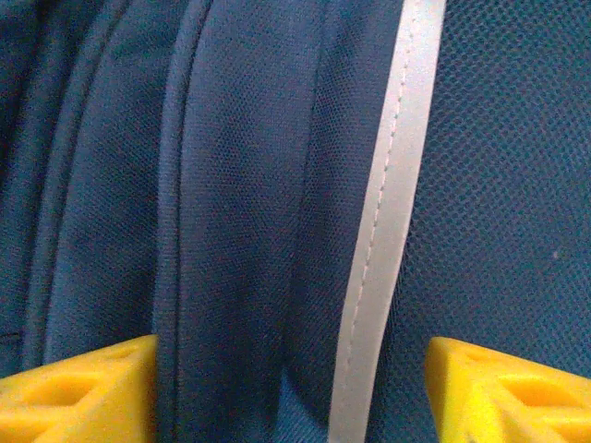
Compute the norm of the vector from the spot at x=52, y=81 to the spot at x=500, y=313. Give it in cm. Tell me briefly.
About 14.0 centimetres.
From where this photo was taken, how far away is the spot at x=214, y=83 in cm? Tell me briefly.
I'd say 8.0 centimetres.
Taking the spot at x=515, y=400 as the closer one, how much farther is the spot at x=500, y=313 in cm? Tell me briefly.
The spot at x=500, y=313 is 2.9 centimetres farther back.
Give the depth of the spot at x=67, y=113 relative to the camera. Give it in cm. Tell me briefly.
About 9.9 centimetres from the camera.
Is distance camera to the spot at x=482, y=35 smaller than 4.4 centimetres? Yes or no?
no
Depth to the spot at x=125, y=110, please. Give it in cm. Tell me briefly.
I'd estimate 10.0 centimetres.
